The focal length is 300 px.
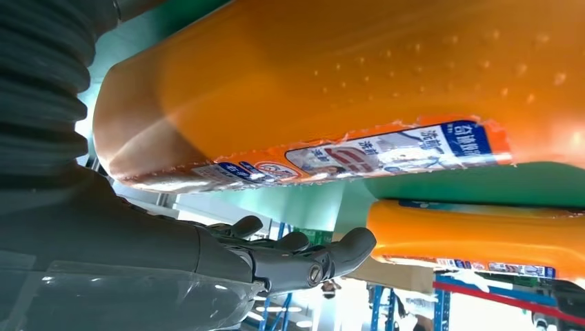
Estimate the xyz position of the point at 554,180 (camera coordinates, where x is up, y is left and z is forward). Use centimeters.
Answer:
(-0.8, -19.2, 21.4)

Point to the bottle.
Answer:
[345, 83]

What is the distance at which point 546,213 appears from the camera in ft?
0.89

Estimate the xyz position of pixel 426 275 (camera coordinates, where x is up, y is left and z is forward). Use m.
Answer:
(-0.242, -0.308, 0.673)

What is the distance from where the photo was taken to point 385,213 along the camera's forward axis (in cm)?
33.4

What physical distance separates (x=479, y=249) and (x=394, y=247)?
0.266 feet

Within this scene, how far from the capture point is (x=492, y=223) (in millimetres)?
284

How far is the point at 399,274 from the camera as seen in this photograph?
649mm

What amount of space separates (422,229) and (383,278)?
15.75 inches

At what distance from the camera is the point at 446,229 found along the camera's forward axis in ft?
0.99

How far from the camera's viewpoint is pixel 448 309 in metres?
1.81

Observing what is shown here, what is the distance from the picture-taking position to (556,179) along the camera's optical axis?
0.21 metres

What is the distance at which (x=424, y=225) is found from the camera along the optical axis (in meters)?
0.31
